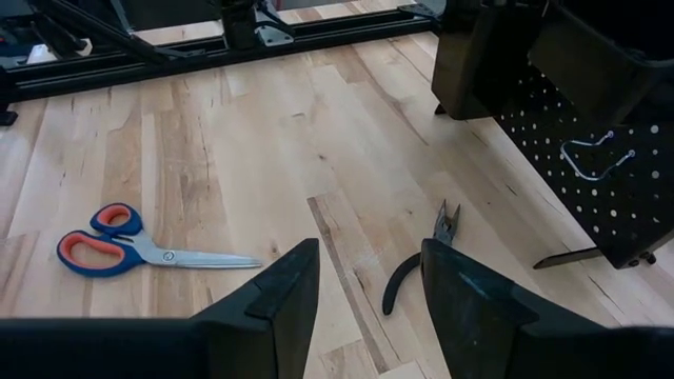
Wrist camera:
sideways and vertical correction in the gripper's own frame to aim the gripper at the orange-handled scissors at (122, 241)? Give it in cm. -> Aligning the claw with the orange-handled scissors at (122, 241) in the gripper's frame takes 22.9 cm to the left and 11.2 cm down.
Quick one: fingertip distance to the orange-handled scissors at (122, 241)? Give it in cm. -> Around 32.7 cm, I'd say.
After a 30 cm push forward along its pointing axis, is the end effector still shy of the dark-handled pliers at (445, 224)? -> No.
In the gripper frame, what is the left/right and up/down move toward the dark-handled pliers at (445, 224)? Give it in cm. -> To line the gripper up with the dark-handled pliers at (445, 224) in its own frame, it should move 10.4 cm to the right and 10.7 cm down.
